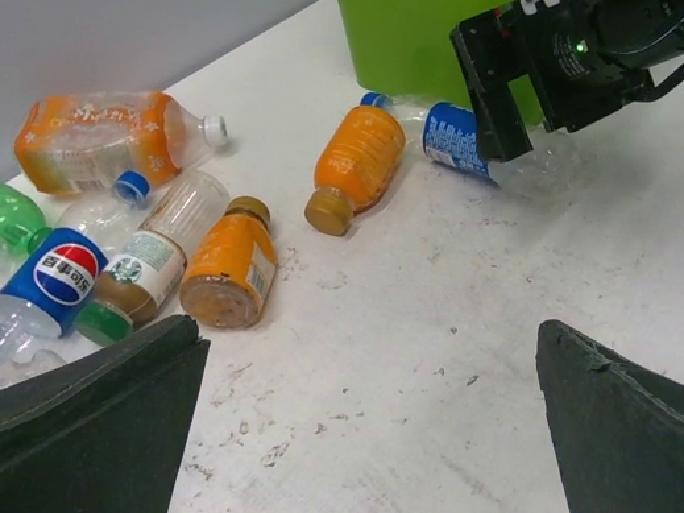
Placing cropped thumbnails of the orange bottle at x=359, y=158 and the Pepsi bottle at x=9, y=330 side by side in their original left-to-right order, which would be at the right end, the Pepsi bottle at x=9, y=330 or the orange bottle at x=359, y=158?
the orange bottle
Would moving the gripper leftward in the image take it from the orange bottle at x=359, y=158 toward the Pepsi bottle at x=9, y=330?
yes
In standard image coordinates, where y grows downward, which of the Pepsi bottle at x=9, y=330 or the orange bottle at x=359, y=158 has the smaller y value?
the orange bottle
